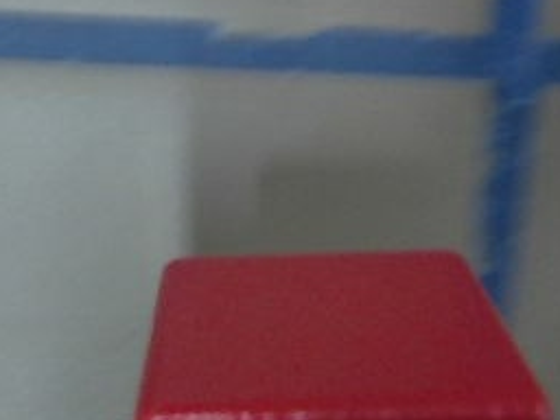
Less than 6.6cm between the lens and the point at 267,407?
no

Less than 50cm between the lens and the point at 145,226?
yes

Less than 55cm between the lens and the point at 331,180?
yes

